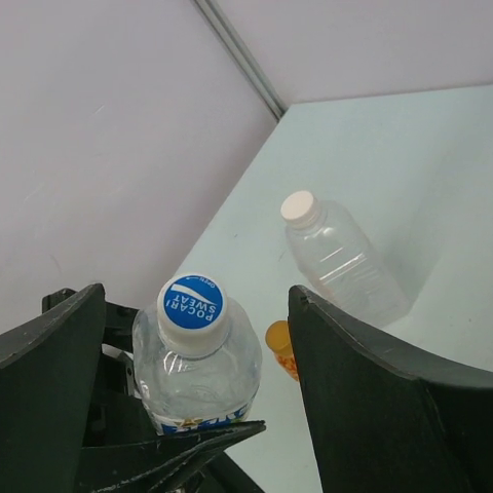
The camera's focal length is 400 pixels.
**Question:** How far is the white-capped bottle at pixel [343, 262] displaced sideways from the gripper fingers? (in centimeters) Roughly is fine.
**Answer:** From here, 16 centimeters to the right.

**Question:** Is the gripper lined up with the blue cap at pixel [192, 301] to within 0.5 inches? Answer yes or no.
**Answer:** No

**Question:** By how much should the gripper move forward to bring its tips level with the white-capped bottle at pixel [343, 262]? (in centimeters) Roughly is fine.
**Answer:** Approx. 18 centimeters.

